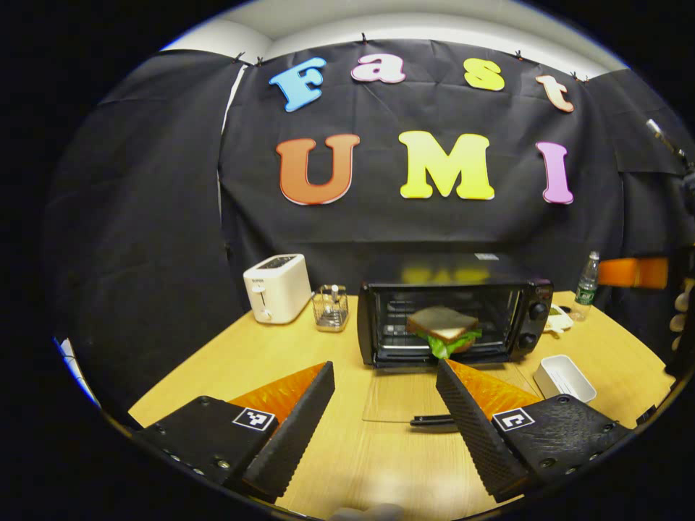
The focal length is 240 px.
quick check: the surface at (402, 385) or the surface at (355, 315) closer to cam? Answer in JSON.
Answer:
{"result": "surface at (402, 385)"}
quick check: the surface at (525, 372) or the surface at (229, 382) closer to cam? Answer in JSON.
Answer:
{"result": "surface at (525, 372)"}
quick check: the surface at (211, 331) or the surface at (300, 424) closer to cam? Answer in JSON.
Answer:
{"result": "surface at (300, 424)"}
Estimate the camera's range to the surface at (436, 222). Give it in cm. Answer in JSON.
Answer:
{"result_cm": 72.2}
